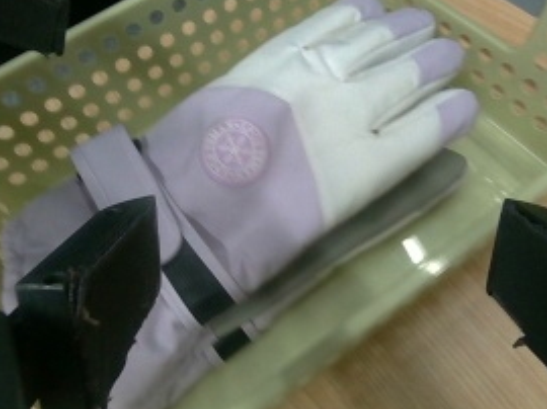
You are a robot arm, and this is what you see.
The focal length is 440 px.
**Question:** Could you tell me the width of the round embossed logo at [236, 150]? Round it. Tell me briefly.
**Answer:** Side to side, the width of the round embossed logo at [236, 150] is about 1 inch.

**Question:** Find the depth of the round embossed logo at [236, 150]. Round it. Tell me briefly.
**Answer:** Looking through the camera, the round embossed logo at [236, 150] is about 7 inches away.

